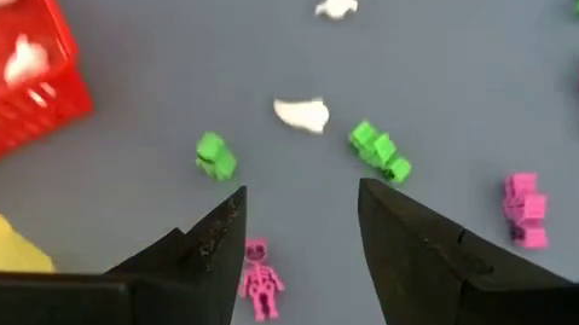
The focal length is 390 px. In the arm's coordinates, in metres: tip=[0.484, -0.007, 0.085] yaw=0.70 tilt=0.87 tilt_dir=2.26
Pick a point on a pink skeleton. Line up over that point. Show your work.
Pink skeleton: pixel (260, 284)
Spot straight below the gripper: (276, 261)
Gap right in the image ≈ -0.008 m
Gap up in the image ≈ -0.011 m
Image right, in the arm's axes = (cos(yaw), sin(yaw)) = (cos(0.70), sin(0.70)) = (0.765, 0.644)
Image up, in the arm's axes = (-sin(yaw), cos(yaw)) = (-0.644, 0.765)
Move = gap right × image right + gap up × image up = -0.008 × (0.765, 0.644) + (-0.011) × (-0.644, 0.765) = (0.001, -0.014) m
Goal = tip + move = (0.484, -0.007) + (0.001, -0.014) = (0.485, -0.021) m
Distance to move = √(0.001² + (-0.014)²) = 0.014 m
Lined up to begin with (within 0.02 m)? 0.014 < 0.02, so yes
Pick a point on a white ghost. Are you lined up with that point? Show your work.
White ghost: pixel (341, 3)
Spot straight below the gripper: (276, 261)
Gap right in the image ≈ 0.044 m
Gap up in the image ≈ 0.154 m
Image right, in the arm's axes = (cos(yaw), sin(yaw)) = (cos(0.70), sin(0.70)) = (0.765, 0.644)
Image up, in the arm's axes = (-sin(yaw), cos(yaw)) = (-0.644, 0.765)
Move = gap right × image right + gap up × image up = 0.044 × (0.765, 0.644) + 0.154 × (-0.644, 0.765) = (-0.066, 0.146) m
Goal = tip + move = (0.484, -0.007) + (-0.066, 0.146) = (0.418, 0.139) m
Distance to move = √((-0.066)² + 0.146²) = 0.160 m
Lined up (within 0.02 m)? 0.160 ≥ 0.02, so no
